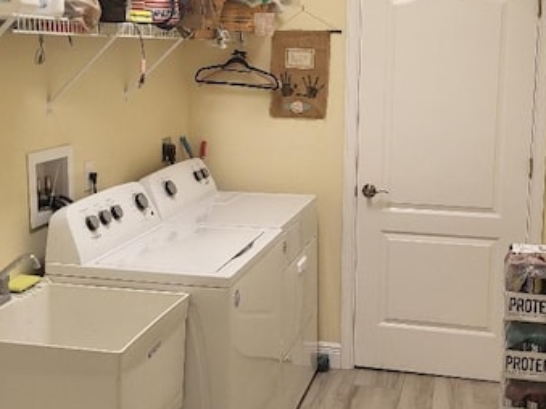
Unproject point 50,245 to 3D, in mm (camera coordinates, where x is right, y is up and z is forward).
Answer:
(-730, -134, 2550)

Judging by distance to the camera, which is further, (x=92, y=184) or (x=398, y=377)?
(x=398, y=377)

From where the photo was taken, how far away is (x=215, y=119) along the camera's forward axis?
398 centimetres

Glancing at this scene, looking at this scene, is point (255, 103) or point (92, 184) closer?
point (92, 184)

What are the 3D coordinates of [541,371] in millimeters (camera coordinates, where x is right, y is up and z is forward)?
(847, -524, 2448)

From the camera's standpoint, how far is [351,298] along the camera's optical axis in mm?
3963

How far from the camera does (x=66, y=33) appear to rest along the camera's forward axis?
2321 mm

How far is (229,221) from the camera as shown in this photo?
3.25m

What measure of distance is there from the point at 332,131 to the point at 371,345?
1.12m

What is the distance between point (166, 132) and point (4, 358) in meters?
1.90

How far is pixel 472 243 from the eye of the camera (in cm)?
377

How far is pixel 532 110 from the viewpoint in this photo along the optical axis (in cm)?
361

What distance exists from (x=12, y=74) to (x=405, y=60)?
76.8 inches

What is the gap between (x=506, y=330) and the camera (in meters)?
2.50

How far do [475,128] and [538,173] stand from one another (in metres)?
0.36

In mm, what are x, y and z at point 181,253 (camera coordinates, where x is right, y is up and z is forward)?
(-318, -169, 2691)

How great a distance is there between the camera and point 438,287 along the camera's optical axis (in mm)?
3845

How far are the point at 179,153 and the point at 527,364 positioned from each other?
6.70ft

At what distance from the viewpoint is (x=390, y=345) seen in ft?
13.0

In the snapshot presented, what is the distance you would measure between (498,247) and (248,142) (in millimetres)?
1339
